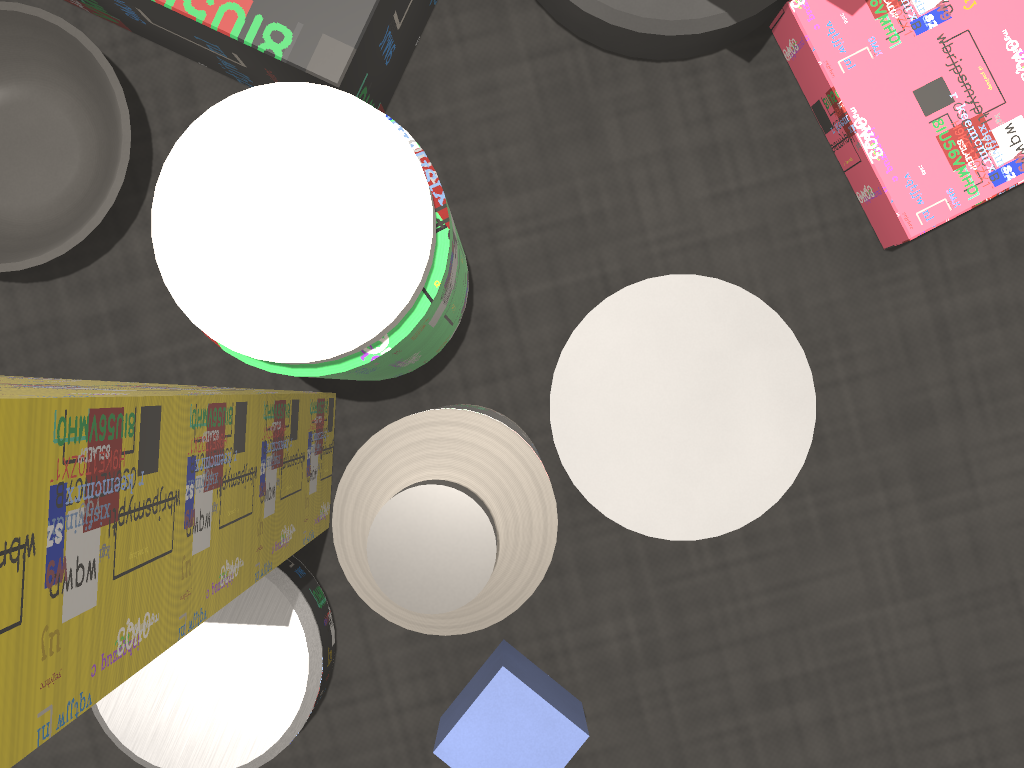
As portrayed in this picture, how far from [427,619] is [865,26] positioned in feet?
0.856

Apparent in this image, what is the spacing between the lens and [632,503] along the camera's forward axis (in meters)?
0.393

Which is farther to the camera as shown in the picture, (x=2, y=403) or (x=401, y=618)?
(x=401, y=618)

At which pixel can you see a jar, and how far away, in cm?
[309,236], 25.1 cm

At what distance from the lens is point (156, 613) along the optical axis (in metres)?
0.202

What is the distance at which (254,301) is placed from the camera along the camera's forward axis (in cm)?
25.1

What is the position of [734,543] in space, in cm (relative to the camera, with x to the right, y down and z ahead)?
(8.5, 6.1, 39.7)

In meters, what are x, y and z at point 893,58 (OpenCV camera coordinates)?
(0.137, -0.117, 0.372)

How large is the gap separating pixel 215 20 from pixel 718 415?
224 mm

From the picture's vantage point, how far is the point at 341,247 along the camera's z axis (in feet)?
0.823

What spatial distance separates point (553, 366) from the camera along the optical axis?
39.8cm

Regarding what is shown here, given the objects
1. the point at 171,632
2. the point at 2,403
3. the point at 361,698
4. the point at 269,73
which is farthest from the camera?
the point at 361,698

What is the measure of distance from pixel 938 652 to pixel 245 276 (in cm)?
30.0

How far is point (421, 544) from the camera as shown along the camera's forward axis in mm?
239

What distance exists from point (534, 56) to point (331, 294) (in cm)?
18.8

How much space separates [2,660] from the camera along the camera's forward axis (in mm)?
140

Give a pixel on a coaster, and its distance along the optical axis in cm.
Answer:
(682, 407), 39.4 cm

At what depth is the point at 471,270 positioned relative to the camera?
39.8 centimetres

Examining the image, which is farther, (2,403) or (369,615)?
(369,615)
